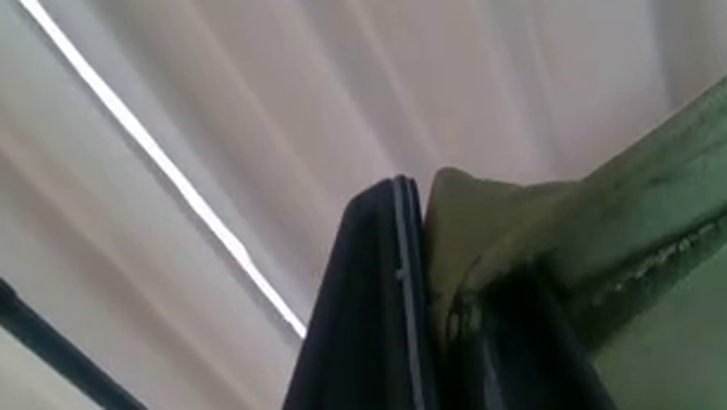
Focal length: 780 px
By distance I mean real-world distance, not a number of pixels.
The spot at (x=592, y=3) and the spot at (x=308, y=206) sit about 438 mm from each other.
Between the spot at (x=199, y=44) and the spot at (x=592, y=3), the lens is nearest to the spot at (x=199, y=44).
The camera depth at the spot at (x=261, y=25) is 826 mm.
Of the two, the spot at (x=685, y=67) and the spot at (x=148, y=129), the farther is the spot at (x=685, y=67).
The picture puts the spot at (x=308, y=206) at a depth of 988 mm.
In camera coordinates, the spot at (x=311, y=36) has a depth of 851 mm.
